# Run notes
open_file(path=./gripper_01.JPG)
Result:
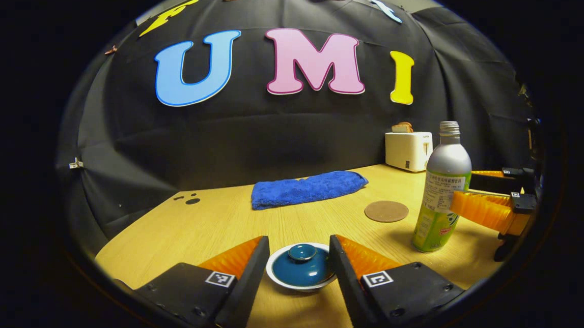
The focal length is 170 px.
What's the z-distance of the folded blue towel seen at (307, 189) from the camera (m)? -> Looks like 0.395 m.
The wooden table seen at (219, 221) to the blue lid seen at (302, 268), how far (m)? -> About 0.264 m, straight-line.
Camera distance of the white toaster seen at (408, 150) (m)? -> Close to 0.463 m.
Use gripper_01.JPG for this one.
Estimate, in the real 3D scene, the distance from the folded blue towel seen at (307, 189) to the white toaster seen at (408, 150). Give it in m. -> Somewhere around 0.396 m.
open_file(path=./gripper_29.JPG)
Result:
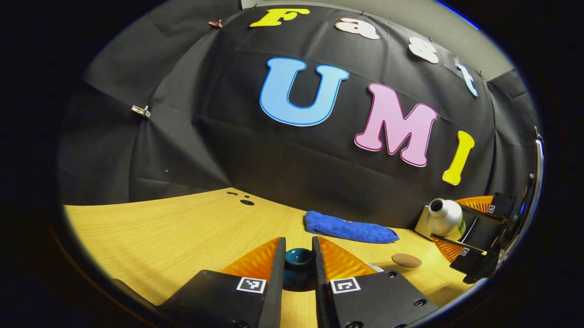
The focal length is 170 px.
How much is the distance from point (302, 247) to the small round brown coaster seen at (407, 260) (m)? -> 0.275 m
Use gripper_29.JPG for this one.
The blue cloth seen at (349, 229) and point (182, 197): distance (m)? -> About 0.497 m.
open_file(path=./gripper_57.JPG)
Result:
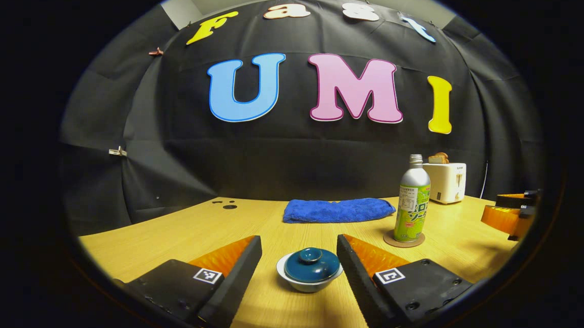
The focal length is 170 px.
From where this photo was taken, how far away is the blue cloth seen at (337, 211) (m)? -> I'd say 0.394 m.
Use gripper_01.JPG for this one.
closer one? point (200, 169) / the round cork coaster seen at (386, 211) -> The round cork coaster seen at (386, 211) sits closer.
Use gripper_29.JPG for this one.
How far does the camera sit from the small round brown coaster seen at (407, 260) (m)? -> I'd estimate 0.257 m.
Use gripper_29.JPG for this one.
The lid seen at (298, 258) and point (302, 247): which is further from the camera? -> My answer is point (302, 247).
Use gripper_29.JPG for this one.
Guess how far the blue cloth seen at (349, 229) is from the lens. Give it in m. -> I'd say 0.421 m.
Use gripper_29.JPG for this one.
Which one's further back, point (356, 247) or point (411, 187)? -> Point (411, 187) is further.
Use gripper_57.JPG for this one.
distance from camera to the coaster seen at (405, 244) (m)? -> That's 0.200 m.
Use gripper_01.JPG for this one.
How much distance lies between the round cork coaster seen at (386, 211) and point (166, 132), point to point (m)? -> Somewhere around 0.676 m.
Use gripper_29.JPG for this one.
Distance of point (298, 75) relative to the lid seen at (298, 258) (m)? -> Just about 0.670 m.
